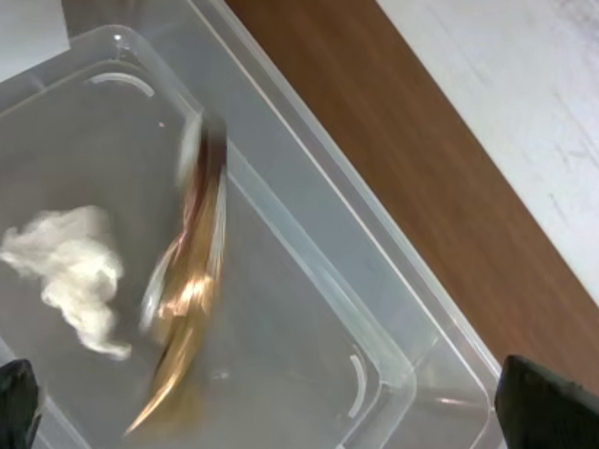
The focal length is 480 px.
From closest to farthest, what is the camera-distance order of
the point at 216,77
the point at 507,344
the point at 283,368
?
the point at 216,77 → the point at 283,368 → the point at 507,344

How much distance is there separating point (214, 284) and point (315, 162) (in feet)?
0.33

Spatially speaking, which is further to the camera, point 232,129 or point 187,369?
point 232,129

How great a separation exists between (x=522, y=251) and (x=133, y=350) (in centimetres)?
31.7

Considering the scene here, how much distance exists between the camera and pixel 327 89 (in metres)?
0.37

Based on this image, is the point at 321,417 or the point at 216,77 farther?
the point at 321,417

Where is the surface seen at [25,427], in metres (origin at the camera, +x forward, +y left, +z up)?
(0.088, 0.053, -0.039)

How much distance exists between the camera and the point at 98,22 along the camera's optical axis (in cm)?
28.0

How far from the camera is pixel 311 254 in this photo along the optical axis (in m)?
0.32

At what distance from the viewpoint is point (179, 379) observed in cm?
27.6

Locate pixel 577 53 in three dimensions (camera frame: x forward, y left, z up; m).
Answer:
(0.308, -0.177, 0.109)

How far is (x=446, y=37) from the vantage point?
36.9 centimetres

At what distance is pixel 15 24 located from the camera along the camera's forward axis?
230 millimetres

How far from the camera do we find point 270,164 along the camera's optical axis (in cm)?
29.7

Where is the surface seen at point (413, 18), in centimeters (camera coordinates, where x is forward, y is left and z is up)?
(38.0, -9.0, 16.5)

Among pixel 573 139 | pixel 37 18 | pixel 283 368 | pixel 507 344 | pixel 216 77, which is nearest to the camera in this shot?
pixel 37 18

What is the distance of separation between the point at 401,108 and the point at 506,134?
85 mm

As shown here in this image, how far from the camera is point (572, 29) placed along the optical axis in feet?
0.99

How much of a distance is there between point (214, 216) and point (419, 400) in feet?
0.59

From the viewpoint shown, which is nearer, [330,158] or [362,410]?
[330,158]

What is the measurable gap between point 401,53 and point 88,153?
266mm

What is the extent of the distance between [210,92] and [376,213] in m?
0.13

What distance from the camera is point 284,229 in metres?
0.32
